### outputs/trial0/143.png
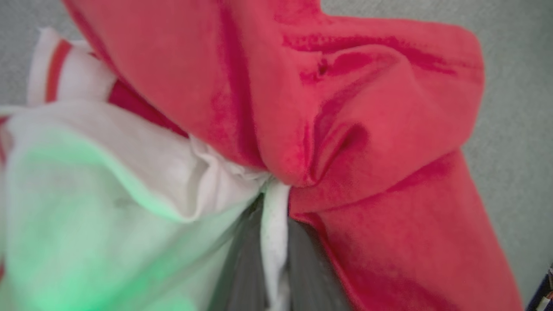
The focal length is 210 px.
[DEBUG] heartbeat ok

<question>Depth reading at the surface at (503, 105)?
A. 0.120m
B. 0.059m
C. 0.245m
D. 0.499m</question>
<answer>A</answer>
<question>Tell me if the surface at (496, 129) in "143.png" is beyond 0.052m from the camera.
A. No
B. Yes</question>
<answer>B</answer>
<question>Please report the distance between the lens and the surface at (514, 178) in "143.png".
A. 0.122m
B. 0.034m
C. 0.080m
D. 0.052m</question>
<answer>A</answer>
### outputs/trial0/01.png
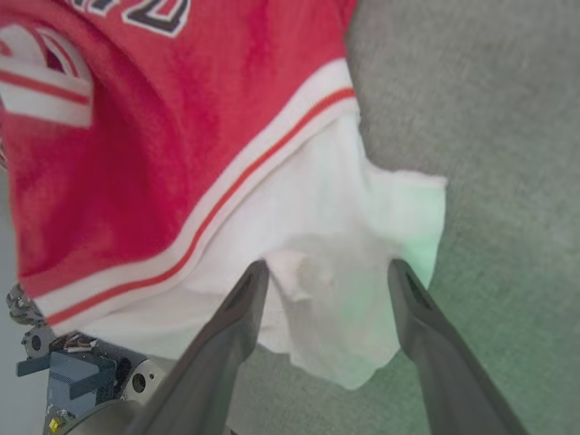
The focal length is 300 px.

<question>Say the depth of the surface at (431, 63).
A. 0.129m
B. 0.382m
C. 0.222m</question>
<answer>A</answer>
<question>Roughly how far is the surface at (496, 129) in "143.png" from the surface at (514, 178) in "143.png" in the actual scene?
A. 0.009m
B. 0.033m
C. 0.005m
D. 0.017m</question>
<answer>B</answer>
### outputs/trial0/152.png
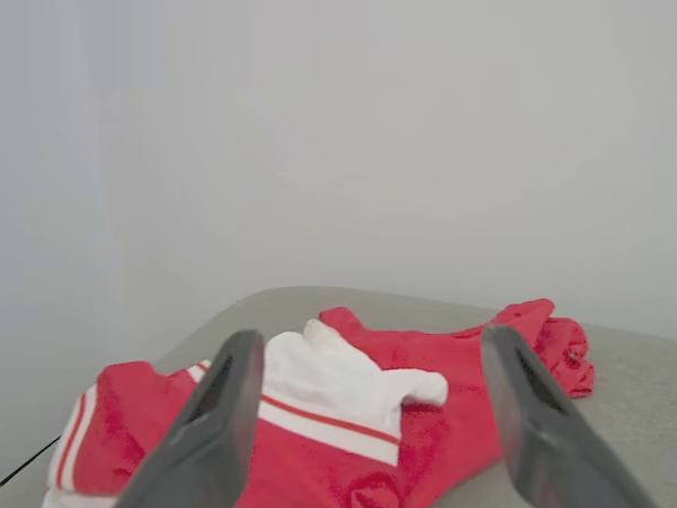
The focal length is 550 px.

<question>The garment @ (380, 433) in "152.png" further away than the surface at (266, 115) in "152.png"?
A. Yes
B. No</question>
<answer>B</answer>
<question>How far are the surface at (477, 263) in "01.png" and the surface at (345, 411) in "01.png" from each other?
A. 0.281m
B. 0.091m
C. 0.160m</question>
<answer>B</answer>
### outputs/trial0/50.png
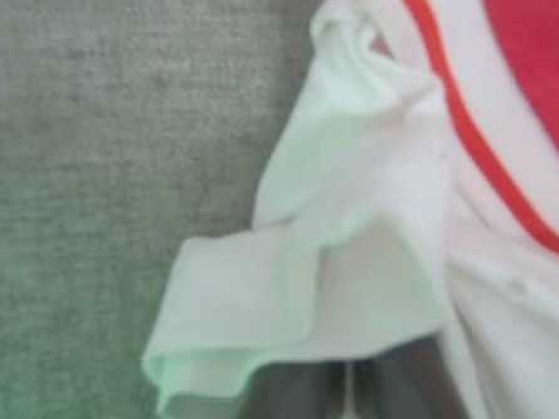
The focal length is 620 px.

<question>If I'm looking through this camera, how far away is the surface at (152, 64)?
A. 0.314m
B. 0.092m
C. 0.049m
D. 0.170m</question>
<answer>B</answer>
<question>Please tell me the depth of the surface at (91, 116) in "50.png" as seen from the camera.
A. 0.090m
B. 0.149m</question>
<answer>A</answer>
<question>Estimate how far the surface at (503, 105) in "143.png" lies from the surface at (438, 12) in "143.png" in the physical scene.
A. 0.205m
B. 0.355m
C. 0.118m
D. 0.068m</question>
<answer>D</answer>
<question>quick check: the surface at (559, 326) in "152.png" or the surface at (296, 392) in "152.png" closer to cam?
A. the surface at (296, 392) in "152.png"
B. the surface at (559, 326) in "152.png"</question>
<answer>A</answer>
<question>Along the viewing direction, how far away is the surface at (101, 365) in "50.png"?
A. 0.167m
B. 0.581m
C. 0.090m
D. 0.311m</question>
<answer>C</answer>
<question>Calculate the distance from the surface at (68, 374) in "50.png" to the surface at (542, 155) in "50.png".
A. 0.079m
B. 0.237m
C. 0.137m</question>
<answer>A</answer>
